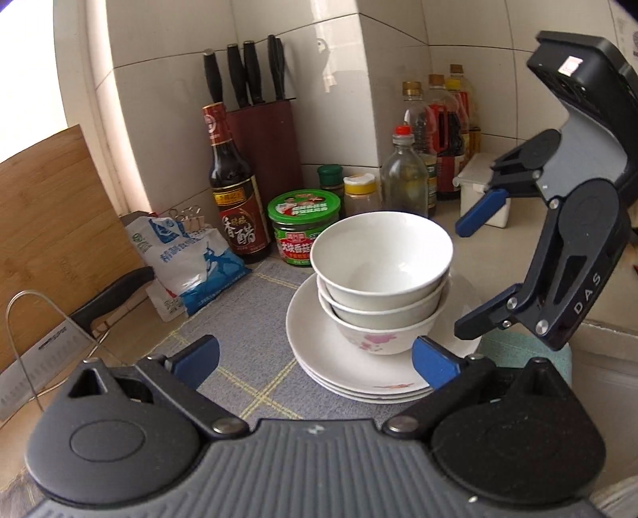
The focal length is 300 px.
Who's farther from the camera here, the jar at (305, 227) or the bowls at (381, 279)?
The jar.
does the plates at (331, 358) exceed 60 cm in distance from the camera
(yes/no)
No.
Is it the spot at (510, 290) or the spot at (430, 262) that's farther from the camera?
The spot at (430, 262).
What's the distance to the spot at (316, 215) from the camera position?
Roughly 38.3 cm.
